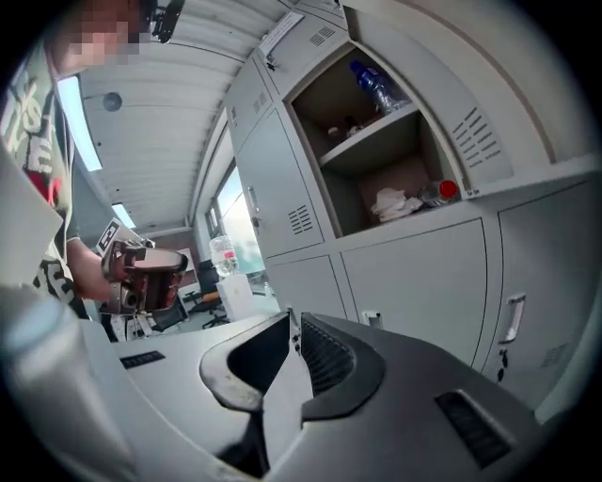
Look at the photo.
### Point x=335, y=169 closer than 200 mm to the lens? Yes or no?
No

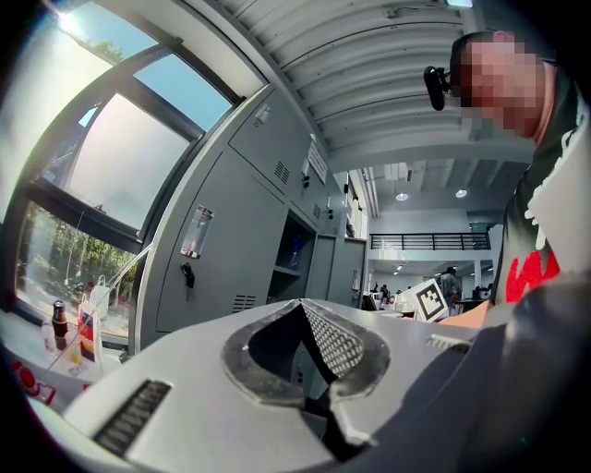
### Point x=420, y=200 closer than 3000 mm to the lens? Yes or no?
No

